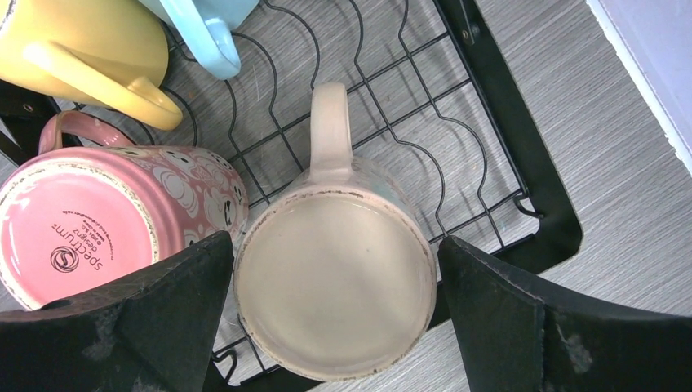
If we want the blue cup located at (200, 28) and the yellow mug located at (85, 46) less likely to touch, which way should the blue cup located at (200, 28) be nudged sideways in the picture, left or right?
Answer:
Right
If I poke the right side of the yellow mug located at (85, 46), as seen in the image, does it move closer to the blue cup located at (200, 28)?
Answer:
No
